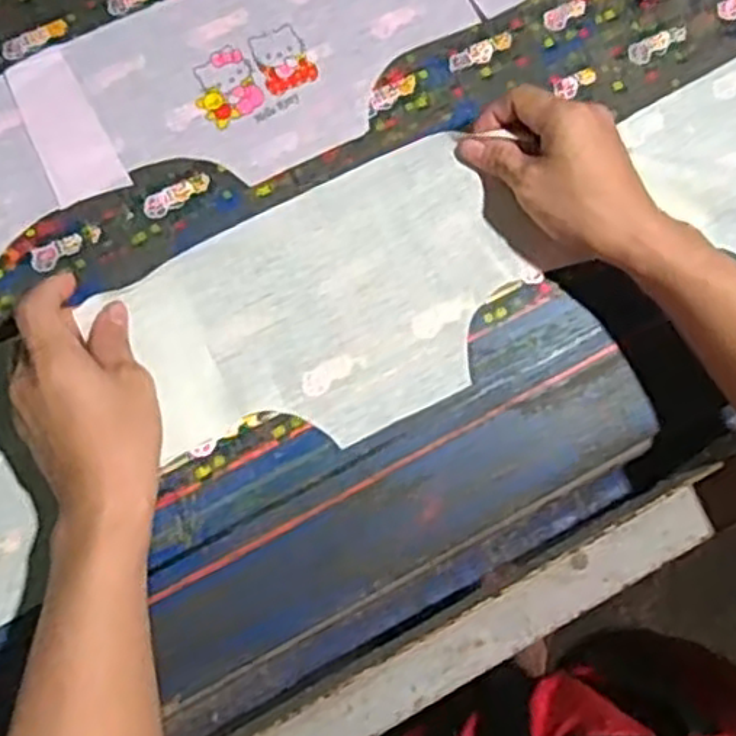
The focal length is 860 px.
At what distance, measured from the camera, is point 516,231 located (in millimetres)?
538

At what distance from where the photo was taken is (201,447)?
523 mm

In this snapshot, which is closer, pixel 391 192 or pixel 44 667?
pixel 44 667

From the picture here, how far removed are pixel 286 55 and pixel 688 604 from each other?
114.2 cm

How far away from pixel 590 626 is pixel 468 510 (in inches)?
35.83

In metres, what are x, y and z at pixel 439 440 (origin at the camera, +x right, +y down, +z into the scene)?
(0.044, 0.043, 0.527)

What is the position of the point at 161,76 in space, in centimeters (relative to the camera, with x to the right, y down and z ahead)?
(-14.0, -19.9, 57.6)

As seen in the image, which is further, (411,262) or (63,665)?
(411,262)

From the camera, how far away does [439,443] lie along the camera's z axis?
52.6 centimetres

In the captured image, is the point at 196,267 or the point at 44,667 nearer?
the point at 44,667

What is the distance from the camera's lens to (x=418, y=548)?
1.700 ft

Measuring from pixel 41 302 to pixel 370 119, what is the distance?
24.0 cm

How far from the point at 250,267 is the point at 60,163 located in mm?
149

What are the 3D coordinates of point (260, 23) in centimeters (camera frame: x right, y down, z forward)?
(-7.5, -24.0, 58.3)

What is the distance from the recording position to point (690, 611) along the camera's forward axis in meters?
1.379

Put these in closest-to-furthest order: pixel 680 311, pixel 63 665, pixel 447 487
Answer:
1. pixel 63 665
2. pixel 680 311
3. pixel 447 487

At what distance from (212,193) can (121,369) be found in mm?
138

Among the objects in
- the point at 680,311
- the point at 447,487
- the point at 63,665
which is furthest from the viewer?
the point at 447,487

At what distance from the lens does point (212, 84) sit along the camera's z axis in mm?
572

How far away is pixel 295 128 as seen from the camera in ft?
1.823

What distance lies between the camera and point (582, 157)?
0.480 m

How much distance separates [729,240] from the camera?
542mm

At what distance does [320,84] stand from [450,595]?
34.9 centimetres
